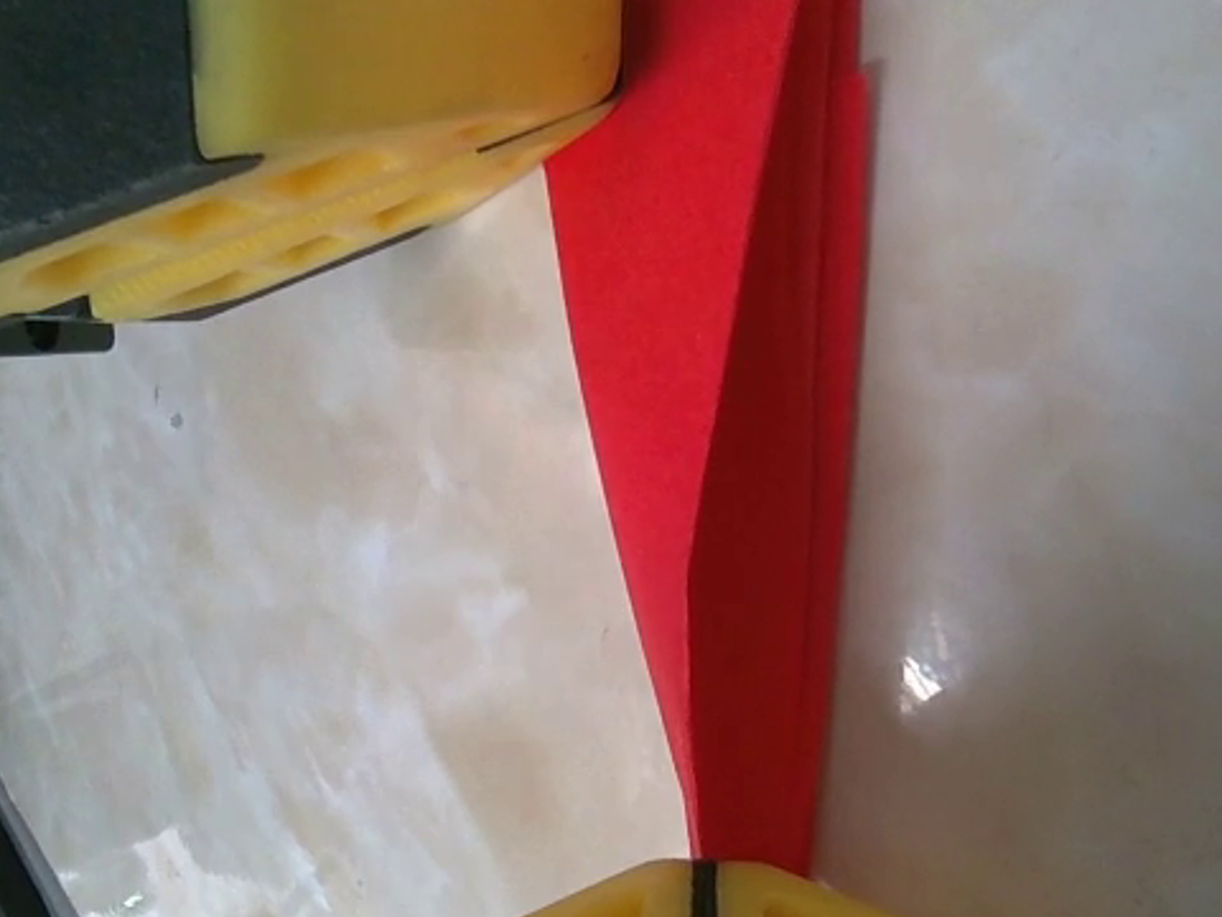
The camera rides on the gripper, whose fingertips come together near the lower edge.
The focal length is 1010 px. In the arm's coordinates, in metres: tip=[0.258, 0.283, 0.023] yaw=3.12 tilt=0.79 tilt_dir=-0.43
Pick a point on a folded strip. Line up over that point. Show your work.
Folded strip: at (754, 469)
Spot straight below the gripper: (796, 861)
Error right in the picture ≈ 0.000 m
Error up in the picture ≈ 0.041 m
Picture right, in the arm's axes = (cos(yaw), sin(yaw)) = (cos(3.12), sin(3.12)) = (-1.000, 0.022)
Picture up, in the arm's axes = (-sin(yaw), cos(yaw)) = (-0.022, -1.000)
Move = error right × picture right + error up × picture up = 0.000 × (-1.000, 0.022) + 0.041 × (-0.022, -1.000) = (-0.001, -0.041) m
New position = tip + move = (0.258, 0.283) + (-0.001, -0.041) = (0.257, 0.242) m
Length of the move = √((-0.001)² + (-0.041)²) = 0.041 m
Already lined up (within 0.02 m)? 0.041 ≥ 0.02, so no
